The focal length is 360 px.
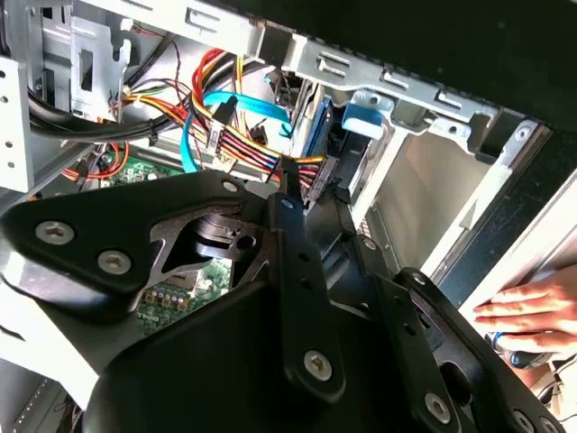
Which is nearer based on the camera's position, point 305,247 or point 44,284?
point 44,284

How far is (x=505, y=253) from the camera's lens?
16.0 centimetres

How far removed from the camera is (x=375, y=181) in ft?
0.55

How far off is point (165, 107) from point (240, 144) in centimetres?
9.4

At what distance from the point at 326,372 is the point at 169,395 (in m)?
0.03

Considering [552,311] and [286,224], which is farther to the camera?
[552,311]

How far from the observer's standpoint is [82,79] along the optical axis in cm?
23.6

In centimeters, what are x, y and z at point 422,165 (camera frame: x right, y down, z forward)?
(9.9, -3.6, 25.9)

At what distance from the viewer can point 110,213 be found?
0.08 metres

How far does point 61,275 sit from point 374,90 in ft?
0.40

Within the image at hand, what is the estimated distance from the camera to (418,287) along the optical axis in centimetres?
11.6

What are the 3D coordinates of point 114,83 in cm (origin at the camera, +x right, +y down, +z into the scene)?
(-11.6, -8.8, 23.7)

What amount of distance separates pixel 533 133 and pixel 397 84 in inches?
2.29

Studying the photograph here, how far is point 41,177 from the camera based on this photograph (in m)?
0.23

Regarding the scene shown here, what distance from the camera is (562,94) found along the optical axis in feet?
0.40

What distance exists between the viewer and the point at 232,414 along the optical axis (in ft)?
0.19

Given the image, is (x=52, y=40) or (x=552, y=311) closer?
(x=52, y=40)

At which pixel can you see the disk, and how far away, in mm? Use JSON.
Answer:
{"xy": [323, 135], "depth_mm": 159}
